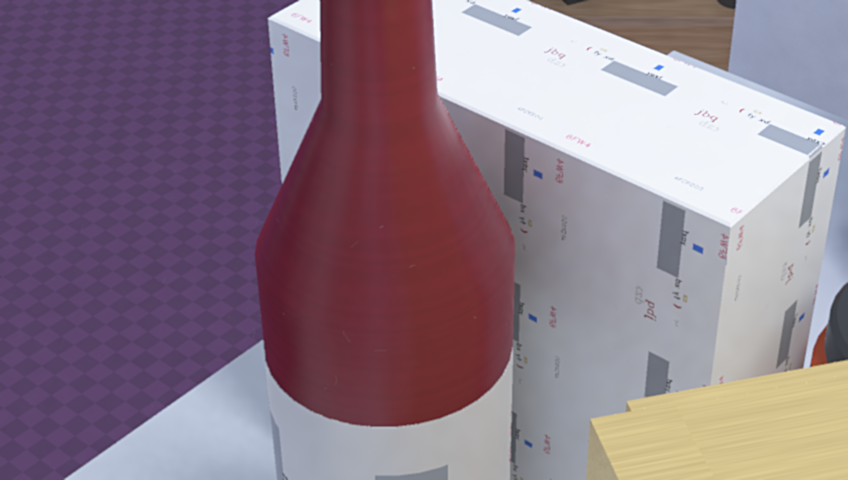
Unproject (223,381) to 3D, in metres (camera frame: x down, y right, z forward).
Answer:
(0.061, -0.087, 0.699)

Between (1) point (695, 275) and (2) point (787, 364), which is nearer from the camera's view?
(1) point (695, 275)

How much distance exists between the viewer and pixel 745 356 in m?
0.487

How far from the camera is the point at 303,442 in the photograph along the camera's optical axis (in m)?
0.480

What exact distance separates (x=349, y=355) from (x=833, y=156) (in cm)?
15.6

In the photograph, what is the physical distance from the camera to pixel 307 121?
544 mm

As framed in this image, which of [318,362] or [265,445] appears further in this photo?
[265,445]

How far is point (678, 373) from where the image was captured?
0.481 meters

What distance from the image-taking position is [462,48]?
512 millimetres

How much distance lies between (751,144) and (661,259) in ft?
0.142

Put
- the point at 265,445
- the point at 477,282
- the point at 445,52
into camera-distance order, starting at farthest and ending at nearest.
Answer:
the point at 265,445, the point at 445,52, the point at 477,282

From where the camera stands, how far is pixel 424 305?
1.445 feet

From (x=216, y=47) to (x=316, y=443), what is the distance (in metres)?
2.299

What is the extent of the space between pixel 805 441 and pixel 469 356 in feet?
0.502

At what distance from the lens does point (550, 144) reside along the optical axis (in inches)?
18.51

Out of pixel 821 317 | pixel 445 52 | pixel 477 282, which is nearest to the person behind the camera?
pixel 477 282

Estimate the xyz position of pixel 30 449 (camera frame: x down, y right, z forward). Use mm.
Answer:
(256, -482, 1973)

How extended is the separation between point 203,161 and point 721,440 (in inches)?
85.74

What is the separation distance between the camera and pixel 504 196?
49.4cm

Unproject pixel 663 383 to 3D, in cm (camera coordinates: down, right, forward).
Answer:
(4.3, 7.2, 48.7)

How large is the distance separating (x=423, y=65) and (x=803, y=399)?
0.145 m

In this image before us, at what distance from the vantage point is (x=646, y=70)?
0.500 meters
